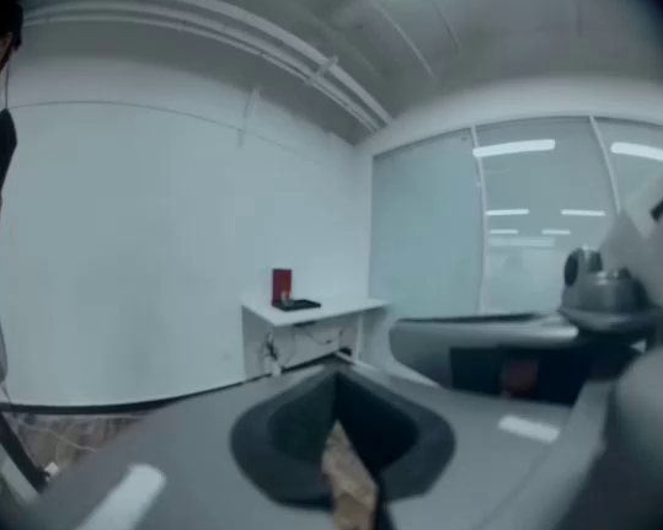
> In terms of distance to the camera, which is greater: point (353, 191) or point (461, 134)?
point (353, 191)
> how far away is point (204, 373) from the camera in this shot
[m]
1.09
> Of point (218, 198) and point (379, 230), which one is farther from the camera?
point (379, 230)
> Say the depth of point (282, 123). [m]
1.47
